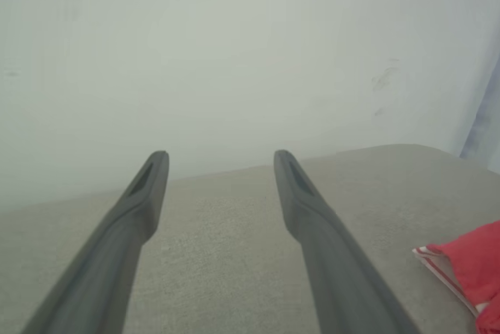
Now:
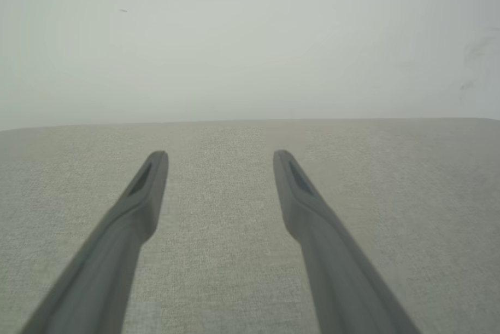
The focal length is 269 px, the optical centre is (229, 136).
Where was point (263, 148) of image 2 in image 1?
[174, 228]
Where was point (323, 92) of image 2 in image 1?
[245, 139]
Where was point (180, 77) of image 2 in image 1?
[84, 143]
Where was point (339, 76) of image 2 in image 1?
[258, 122]
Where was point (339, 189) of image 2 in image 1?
[258, 272]
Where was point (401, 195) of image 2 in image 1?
hidden
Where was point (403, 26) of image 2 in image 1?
[308, 69]
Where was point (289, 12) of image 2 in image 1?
[197, 65]
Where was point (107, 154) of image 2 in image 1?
out of view
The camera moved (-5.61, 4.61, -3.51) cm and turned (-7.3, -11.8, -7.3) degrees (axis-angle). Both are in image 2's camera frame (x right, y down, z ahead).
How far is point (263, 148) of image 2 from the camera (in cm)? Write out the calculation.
Same point in image 1: (174, 228)
Lens distortion: small
Without the rotation = (174, 228) rotated by (7.3, 11.8, 7.3) degrees = (222, 186)
Parallax in x = 222 - 263 = -41 px
Pixels from centre = 222 - 229 = -7 px
Depth = (focal length * move right - pixels from centre * move ahead) / parallax = (269 * (-5.61) - (-7) * (-3.51)) / (-41) = (-1509.09 - 24.57) / (-41) = -1533.66 / (-41) = 37.4 cm
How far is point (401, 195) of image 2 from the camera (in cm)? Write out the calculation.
Same point in image 1: hidden, so can't triangulate
Depth: about 29.4 cm
